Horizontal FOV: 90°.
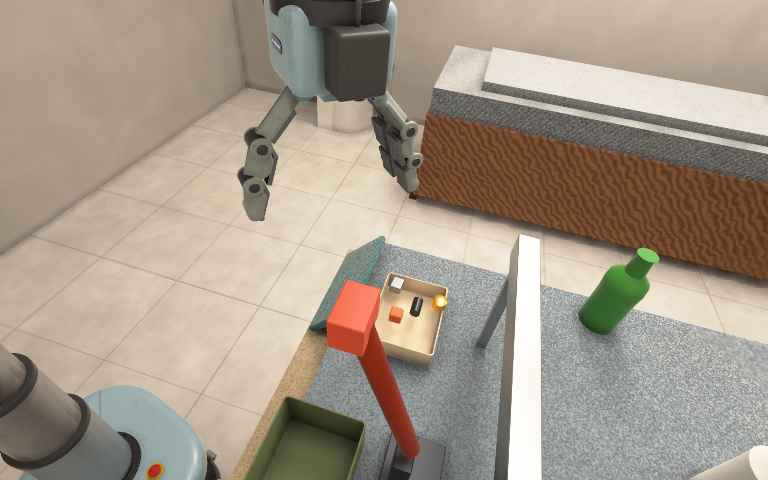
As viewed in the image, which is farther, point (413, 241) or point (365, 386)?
point (413, 241)

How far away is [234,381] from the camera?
1.562 m

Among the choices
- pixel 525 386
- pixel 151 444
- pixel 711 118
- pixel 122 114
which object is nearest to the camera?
pixel 525 386

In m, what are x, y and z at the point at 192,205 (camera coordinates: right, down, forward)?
(-1.155, -0.208, 2.314)

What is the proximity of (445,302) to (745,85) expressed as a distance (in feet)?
9.840

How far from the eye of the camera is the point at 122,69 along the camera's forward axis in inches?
90.99

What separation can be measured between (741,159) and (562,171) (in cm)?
76.5

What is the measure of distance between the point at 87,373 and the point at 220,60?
2.558 metres

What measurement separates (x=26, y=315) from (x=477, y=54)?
274.6 centimetres

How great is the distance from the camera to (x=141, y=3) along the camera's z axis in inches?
91.37

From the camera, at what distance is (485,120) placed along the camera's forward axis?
2026 millimetres

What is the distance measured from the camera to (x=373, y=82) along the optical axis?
0.218 meters

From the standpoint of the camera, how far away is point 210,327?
5.678ft

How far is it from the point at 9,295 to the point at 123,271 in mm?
458

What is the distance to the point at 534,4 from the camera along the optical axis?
2.525 meters

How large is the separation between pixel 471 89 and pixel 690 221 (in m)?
1.365

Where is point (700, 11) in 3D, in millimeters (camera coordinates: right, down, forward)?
(1911, -1380, 2315)

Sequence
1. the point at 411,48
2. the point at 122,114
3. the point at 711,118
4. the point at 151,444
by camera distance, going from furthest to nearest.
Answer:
the point at 411,48, the point at 122,114, the point at 711,118, the point at 151,444

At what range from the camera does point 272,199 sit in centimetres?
241.7

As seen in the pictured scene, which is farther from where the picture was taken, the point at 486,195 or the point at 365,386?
the point at 486,195

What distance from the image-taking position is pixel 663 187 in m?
1.970

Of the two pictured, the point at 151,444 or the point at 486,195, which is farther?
the point at 486,195

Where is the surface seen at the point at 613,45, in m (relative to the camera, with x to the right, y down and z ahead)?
(1.525, -1.293, 2.548)
